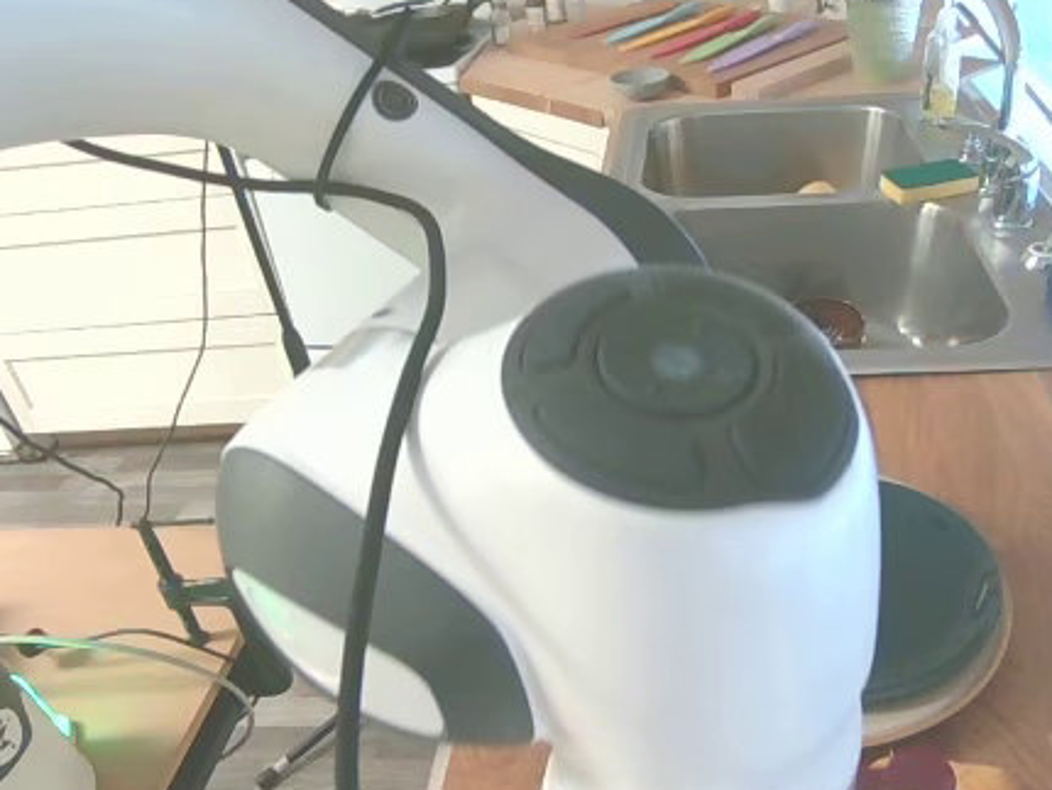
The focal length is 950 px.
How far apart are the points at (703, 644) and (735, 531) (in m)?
0.025
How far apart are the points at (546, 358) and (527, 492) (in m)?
0.027
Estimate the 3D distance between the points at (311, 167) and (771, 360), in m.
0.201
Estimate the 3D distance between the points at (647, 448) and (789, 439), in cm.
2.7
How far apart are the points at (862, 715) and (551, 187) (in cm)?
18.3
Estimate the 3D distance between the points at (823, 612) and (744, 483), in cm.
3.7
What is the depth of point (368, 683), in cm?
23.2
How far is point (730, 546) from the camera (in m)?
0.172
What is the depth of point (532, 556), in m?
0.190
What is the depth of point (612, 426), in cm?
17.4
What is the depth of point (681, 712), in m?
0.194
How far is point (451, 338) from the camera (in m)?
0.229
